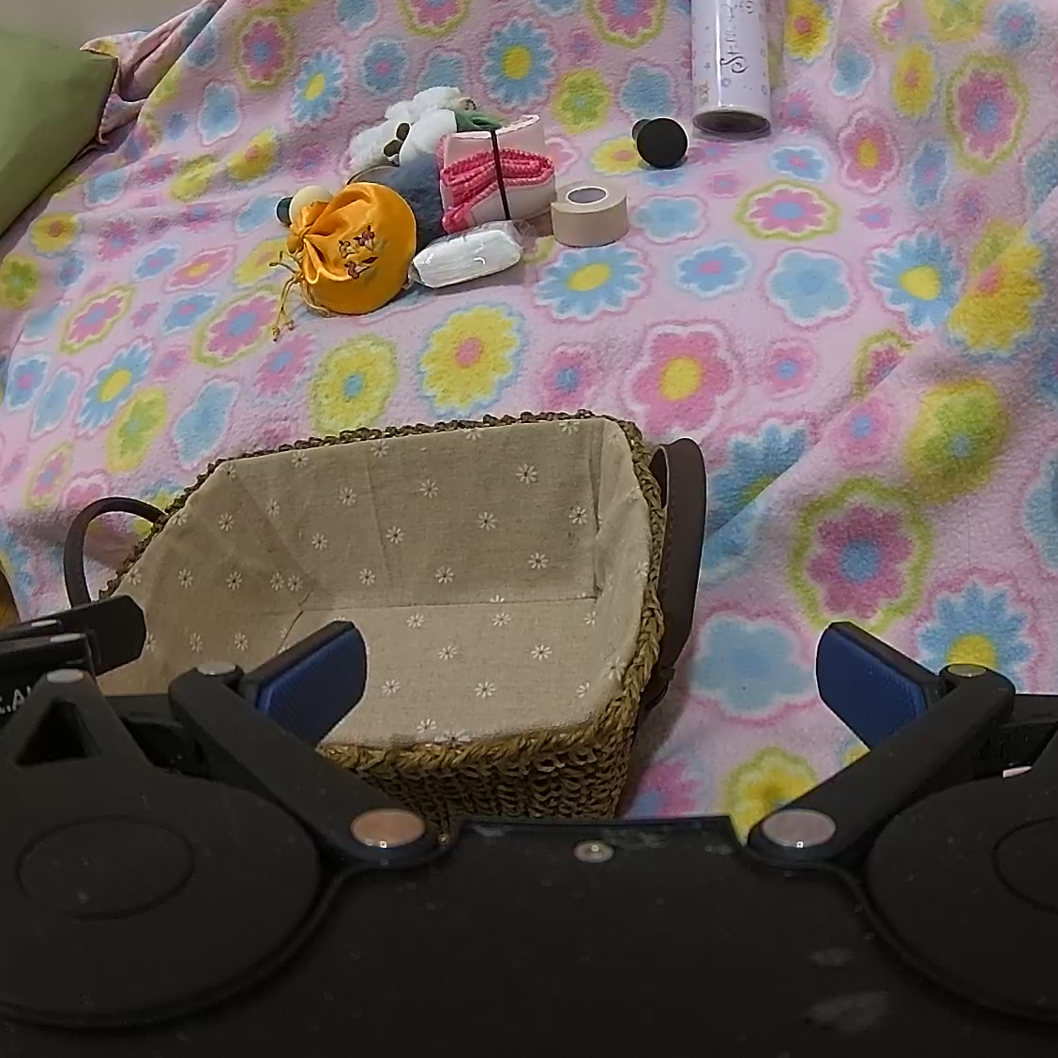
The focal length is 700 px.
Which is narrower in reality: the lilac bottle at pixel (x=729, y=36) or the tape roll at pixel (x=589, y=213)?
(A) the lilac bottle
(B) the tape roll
B
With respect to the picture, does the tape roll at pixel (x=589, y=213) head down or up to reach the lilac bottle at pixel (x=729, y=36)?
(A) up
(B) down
A
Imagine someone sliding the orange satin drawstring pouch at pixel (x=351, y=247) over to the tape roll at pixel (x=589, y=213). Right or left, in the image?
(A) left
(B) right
B
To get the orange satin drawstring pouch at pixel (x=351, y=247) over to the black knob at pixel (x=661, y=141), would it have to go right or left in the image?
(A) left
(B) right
B
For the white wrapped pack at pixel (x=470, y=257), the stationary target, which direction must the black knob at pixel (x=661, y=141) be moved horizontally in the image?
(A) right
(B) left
B
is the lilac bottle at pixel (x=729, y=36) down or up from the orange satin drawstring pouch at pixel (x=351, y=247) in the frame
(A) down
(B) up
B
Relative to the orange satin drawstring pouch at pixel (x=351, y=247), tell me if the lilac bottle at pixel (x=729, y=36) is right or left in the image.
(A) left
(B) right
B
